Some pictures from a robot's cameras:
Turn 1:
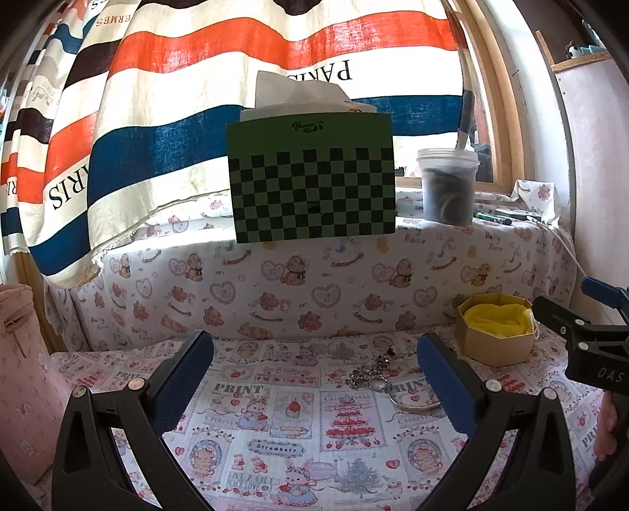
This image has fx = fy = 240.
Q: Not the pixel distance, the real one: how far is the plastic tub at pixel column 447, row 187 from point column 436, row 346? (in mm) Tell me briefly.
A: Straight line: 264 millimetres.
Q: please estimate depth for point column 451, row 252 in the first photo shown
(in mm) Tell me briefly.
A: Approximately 279 millimetres.
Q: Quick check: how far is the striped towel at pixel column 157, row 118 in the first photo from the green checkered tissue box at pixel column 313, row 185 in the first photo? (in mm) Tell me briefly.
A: Just about 211 millimetres.
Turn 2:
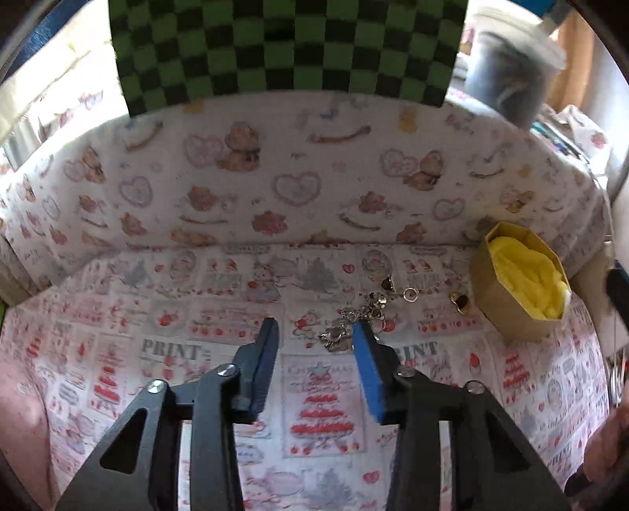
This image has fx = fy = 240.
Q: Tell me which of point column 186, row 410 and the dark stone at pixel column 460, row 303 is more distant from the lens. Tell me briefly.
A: The dark stone at pixel column 460, row 303 is further.
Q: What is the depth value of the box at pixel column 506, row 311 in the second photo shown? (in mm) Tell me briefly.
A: About 154 millimetres from the camera.
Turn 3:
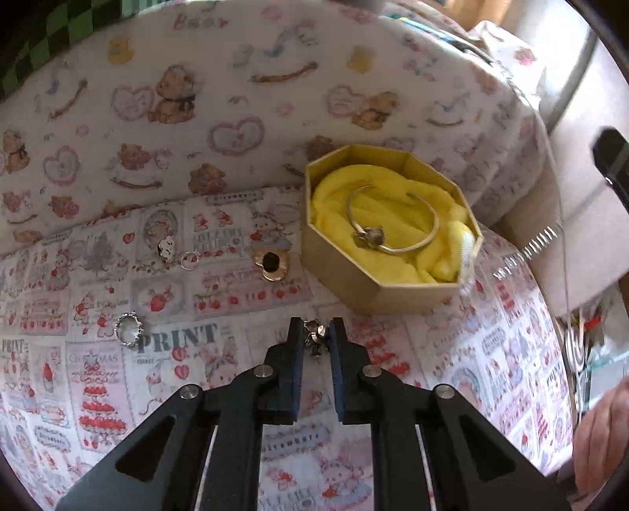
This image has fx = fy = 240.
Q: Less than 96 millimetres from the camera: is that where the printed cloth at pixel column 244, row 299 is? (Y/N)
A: N
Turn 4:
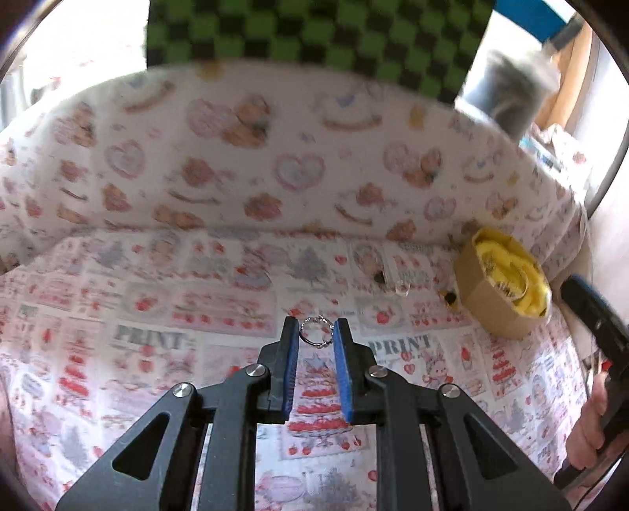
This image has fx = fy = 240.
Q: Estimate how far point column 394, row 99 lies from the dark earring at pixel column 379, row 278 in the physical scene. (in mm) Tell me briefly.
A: About 139 millimetres, straight-line.
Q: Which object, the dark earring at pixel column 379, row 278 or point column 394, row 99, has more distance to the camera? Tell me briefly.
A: The dark earring at pixel column 379, row 278.
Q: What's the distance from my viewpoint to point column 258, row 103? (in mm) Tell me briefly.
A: The camera is 118 millimetres from point column 258, row 103.
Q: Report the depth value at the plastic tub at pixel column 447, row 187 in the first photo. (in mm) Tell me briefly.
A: 274 millimetres, roughly.
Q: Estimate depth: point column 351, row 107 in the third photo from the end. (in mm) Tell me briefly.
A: 119 millimetres.
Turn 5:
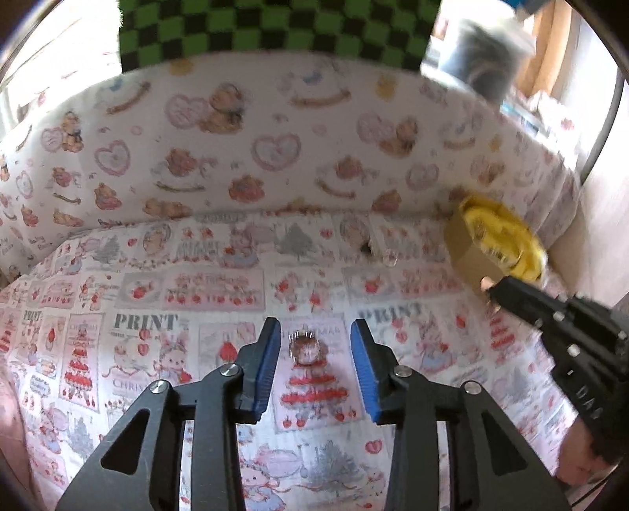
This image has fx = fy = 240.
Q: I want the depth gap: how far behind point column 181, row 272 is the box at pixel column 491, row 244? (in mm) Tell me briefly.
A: 48 millimetres.
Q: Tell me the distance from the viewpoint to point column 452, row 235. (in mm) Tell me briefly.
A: 214 millimetres.
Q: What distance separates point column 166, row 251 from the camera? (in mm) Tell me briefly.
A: Somewhere near 168 millimetres.
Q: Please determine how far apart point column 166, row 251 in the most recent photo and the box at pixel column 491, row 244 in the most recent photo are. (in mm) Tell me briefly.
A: 310 millimetres
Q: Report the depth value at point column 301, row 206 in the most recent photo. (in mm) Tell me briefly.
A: It's about 213 millimetres away.
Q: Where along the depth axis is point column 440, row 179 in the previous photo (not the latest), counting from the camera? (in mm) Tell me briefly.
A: Looks like 172 millimetres.
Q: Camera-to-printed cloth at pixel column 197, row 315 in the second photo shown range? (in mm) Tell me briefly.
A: Roughly 168 millimetres from the viewpoint.
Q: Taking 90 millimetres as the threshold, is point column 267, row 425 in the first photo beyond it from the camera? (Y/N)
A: Y
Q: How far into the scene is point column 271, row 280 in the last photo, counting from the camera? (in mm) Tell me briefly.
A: I'd estimate 169 millimetres.
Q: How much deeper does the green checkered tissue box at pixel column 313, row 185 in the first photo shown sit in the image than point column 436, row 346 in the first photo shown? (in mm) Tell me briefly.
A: The gap is 146 millimetres.
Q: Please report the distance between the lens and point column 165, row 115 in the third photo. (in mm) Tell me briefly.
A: Looks like 100 millimetres.
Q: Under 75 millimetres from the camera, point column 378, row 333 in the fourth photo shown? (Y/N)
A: N
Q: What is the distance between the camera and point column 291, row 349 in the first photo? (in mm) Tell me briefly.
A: Roughly 286 millimetres from the viewpoint.
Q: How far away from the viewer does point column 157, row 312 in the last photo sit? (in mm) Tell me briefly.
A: That's 137 millimetres.
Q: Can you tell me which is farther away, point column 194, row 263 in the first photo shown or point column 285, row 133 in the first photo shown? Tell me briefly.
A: point column 194, row 263 in the first photo shown
